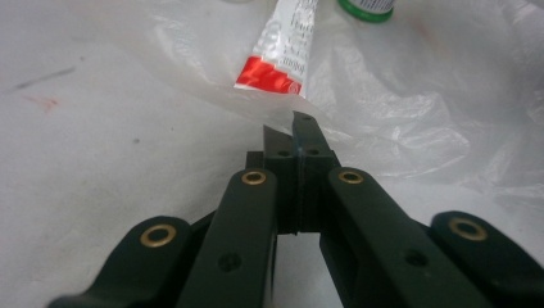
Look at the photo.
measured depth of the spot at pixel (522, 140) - 14.7 centimetres
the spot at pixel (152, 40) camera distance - 12.6 centimetres
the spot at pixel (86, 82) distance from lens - 11.0 centimetres
